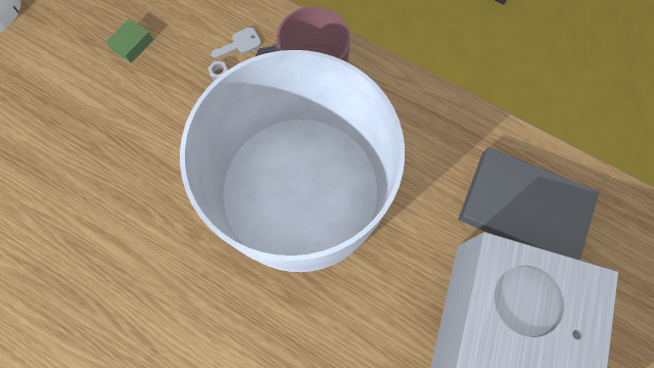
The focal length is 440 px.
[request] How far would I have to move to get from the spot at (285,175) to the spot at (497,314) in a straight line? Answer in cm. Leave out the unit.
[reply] 20
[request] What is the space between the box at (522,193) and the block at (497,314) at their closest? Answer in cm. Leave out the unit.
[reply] 1
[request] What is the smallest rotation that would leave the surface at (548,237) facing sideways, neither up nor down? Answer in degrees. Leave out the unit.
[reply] 90
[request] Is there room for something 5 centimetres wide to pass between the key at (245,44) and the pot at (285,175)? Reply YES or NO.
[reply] YES.
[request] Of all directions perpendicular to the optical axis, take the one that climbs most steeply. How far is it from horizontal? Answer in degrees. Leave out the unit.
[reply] 17
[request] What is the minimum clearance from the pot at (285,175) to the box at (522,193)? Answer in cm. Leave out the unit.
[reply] 7
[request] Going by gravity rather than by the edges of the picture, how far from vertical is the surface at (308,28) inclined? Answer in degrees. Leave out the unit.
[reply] 0
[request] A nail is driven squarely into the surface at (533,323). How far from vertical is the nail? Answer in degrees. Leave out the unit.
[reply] 0
